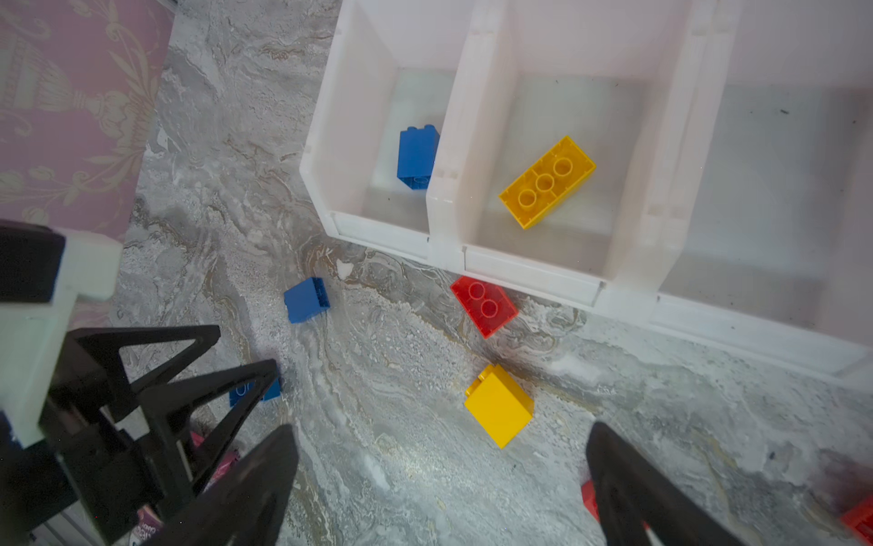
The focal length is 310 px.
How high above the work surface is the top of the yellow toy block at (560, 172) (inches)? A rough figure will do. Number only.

1

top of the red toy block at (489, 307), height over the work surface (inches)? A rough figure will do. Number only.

1

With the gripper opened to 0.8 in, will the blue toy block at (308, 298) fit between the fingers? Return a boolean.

False

